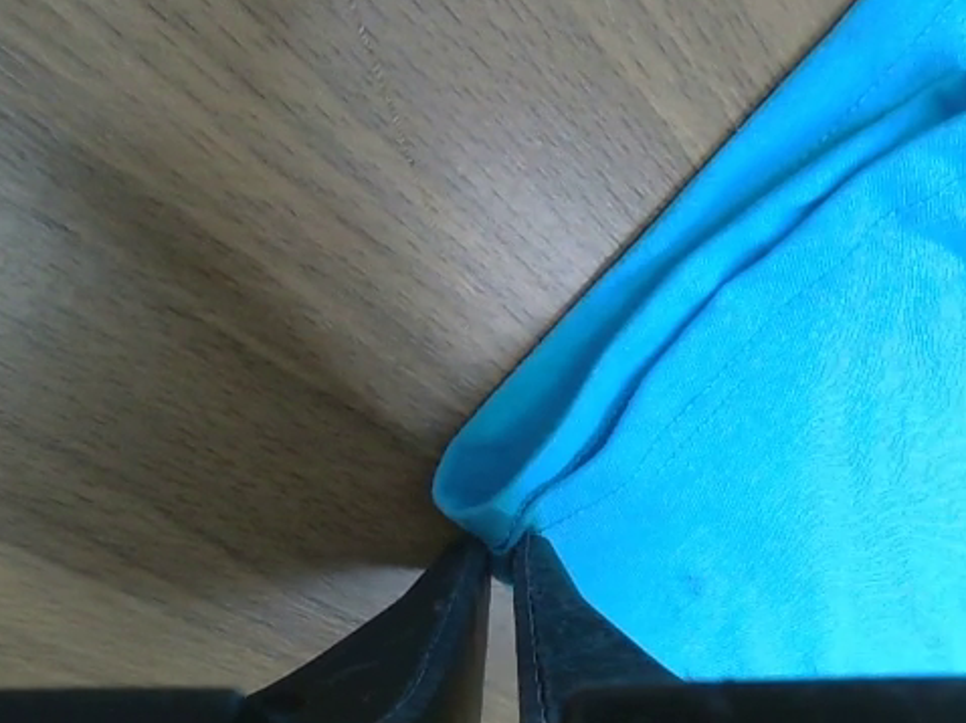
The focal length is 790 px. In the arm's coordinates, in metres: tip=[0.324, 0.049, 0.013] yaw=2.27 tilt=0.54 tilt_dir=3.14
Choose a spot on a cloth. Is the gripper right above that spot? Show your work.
Cloth: at (845, 431)
Spot straight below the gripper: (496, 542)
Error right in the picture ≈ 0.077 m
Error up in the picture ≈ 0.011 m
Picture right, in the arm's axes = (cos(yaw), sin(yaw)) = (cos(2.27), sin(2.27)) = (-0.644, 0.765)
Picture up, in the arm's axes = (-sin(yaw), cos(yaw)) = (-0.765, -0.644)
Move = error right × picture right + error up × picture up = 0.077 × (-0.644, 0.765) + 0.011 × (-0.765, -0.644) = (-0.058, 0.052) m
New position = tip + move = (0.324, 0.049) + (-0.058, 0.052) = (0.266, 0.101) m
Distance to move = √((-0.058)² + 0.052²) = 0.078 m
Lined up (within 0.02 m)? 0.078 ≥ 0.02, so no
